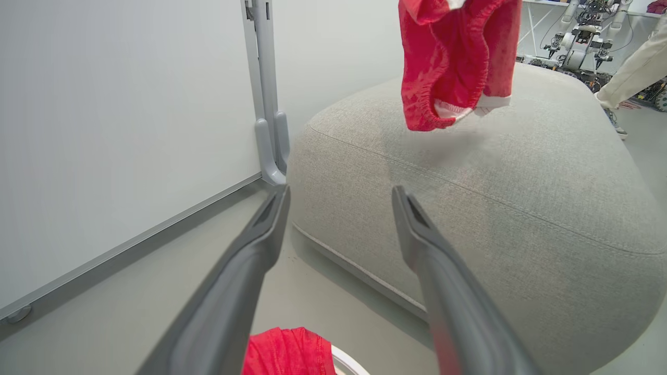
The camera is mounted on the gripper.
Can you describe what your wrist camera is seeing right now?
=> I'm looking at a large, rounded, fabric-covered seat on a pale floor, with a white panel on a grey frame to the left. Red cloth hangs over the seat, and more red fabric lies in a white-rimmed container near the bottom of the view. In the background at the upper right there is some robotic equipment and part of a person's leg.
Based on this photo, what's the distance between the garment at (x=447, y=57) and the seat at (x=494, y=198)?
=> About 179 mm, straight-line.
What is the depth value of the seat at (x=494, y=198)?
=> Maybe 314 mm.
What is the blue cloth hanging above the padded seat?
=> The cloth hanging above the seat is red, not blue.
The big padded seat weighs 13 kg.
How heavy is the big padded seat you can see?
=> 13 kg.
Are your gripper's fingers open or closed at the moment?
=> My gripper is open, with a clear gap between its two fingers.
